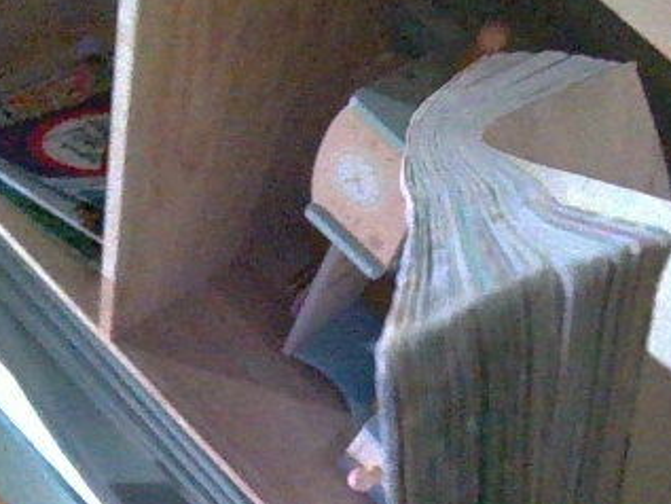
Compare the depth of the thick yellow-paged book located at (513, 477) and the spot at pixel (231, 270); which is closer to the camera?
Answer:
The thick yellow-paged book located at (513, 477)
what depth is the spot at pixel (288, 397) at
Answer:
Approx. 86.3cm
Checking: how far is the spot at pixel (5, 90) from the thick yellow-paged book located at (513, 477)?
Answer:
Approx. 100.2cm
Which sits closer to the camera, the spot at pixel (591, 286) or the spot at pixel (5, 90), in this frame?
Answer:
The spot at pixel (591, 286)
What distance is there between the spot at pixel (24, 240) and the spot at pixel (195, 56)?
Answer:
Approx. 37.1cm
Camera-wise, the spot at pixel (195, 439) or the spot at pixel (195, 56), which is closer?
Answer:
The spot at pixel (195, 56)
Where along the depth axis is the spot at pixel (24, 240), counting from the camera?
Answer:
Approx. 86.6cm
